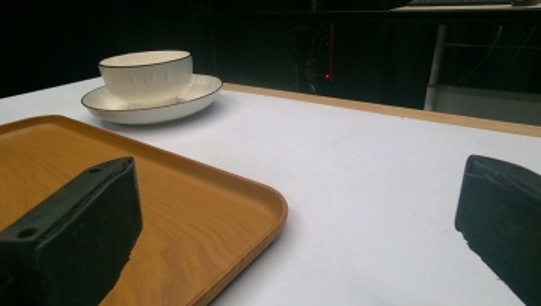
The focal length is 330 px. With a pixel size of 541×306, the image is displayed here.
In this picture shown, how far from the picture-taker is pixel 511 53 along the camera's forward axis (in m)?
1.517

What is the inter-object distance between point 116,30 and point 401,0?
1101mm

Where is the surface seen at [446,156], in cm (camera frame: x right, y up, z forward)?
(16.1, -0.3, 29.9)

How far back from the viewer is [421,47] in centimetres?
147.7

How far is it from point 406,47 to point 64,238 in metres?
1.650

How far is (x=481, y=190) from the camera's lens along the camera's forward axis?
0.080 m

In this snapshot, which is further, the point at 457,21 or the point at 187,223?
the point at 457,21

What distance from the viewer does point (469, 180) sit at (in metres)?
0.083

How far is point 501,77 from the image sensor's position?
157.2 centimetres

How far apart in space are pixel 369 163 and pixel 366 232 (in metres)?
0.096

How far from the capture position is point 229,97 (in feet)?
1.617

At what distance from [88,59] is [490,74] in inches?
68.21

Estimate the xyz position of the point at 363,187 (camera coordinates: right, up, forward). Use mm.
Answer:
(72, -27, 255)

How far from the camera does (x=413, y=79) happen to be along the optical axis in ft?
5.057

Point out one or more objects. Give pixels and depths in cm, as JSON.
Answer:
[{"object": "bowl", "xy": [146, 74], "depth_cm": 38.0}, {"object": "tray", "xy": [32, 169], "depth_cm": 29.4}]

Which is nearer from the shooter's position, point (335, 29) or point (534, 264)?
point (534, 264)

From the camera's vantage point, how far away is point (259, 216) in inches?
8.73

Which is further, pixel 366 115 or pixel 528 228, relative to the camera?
pixel 366 115
